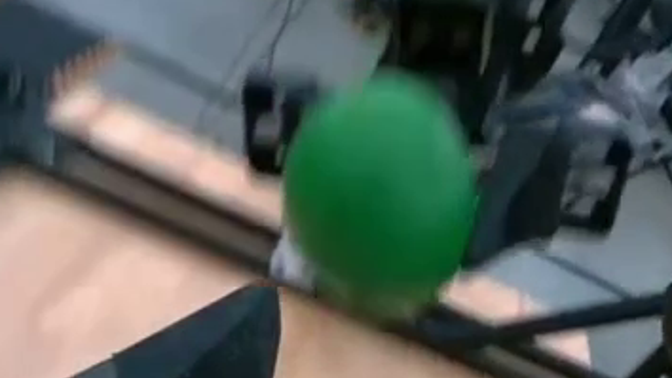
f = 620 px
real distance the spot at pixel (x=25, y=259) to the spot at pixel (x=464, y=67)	472 mm.
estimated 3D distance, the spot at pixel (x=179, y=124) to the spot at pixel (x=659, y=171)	3267 mm.
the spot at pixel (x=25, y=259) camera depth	591 mm.
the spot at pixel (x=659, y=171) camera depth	4020 mm.
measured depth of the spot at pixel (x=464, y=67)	285 mm.
